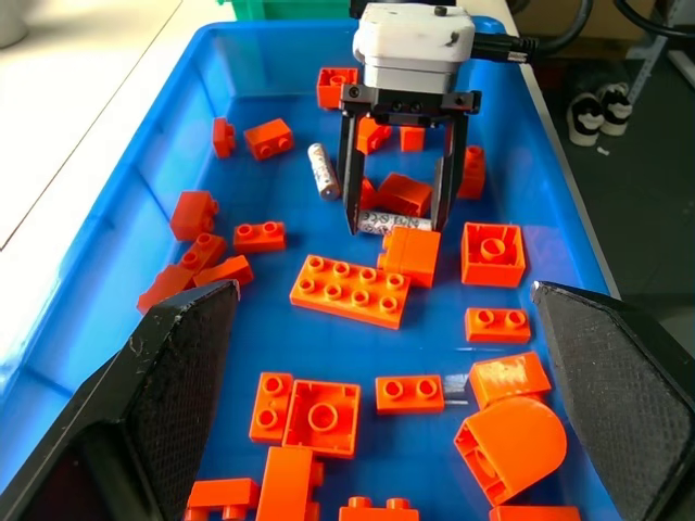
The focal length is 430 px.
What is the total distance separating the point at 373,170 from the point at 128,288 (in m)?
0.165

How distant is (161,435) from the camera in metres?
0.062

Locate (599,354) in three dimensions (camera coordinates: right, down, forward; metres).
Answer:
(0.044, 0.016, 0.073)

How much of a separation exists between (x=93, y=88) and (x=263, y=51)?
0.168 meters

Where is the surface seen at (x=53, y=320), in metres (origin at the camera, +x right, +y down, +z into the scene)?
(-0.112, 0.023, 0.162)

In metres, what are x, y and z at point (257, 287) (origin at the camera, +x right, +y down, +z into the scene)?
(-0.048, 0.014, 0.232)

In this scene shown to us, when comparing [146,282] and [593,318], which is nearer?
[593,318]

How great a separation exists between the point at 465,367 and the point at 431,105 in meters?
0.129

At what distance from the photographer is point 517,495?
16.2 centimetres

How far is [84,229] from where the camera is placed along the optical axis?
0.187 meters

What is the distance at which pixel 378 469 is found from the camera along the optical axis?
0.174 metres

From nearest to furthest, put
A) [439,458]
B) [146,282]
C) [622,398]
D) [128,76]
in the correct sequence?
[622,398] < [439,458] < [146,282] < [128,76]

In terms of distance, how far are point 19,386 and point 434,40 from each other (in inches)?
7.83

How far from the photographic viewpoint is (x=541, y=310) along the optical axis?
0.096 m

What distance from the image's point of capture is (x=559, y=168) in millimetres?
207

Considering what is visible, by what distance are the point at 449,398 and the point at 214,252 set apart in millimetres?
144

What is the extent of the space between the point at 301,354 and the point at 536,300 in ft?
0.430

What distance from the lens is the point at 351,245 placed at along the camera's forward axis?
245 millimetres

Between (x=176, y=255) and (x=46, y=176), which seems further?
(x=46, y=176)

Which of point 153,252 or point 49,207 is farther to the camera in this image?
point 49,207

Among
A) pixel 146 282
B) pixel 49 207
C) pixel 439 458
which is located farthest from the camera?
pixel 49 207

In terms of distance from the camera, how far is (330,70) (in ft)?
1.085

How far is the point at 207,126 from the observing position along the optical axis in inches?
11.88
